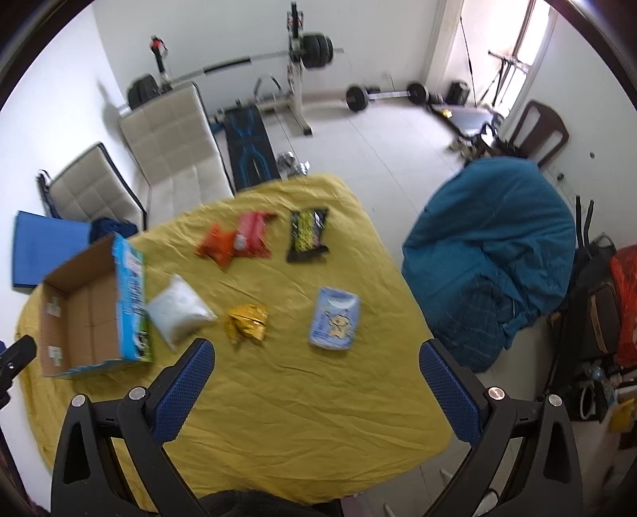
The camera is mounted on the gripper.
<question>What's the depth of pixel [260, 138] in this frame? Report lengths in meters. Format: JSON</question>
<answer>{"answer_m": 1.449}</answer>
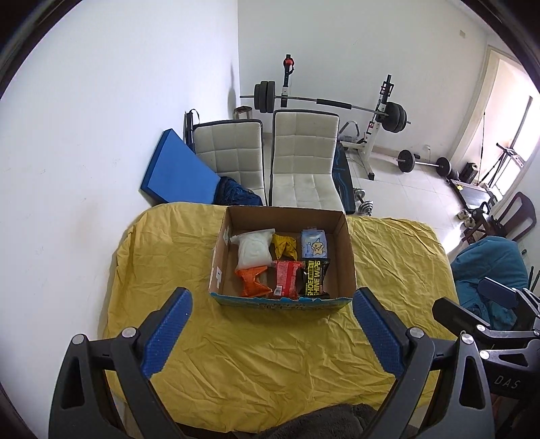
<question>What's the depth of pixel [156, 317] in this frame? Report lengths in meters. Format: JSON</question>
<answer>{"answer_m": 0.082}</answer>
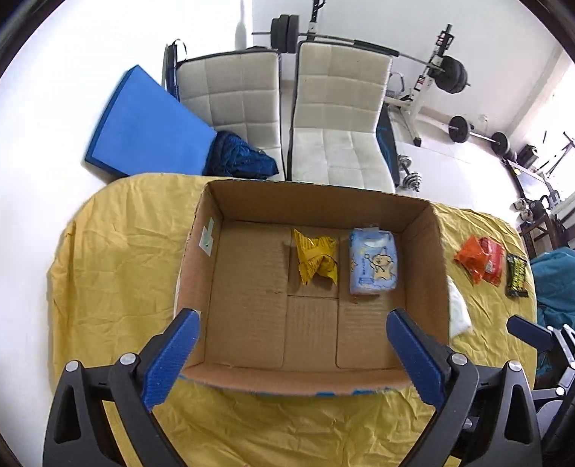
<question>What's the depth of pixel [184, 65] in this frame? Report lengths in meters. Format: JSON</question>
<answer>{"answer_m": 0.560}</answer>
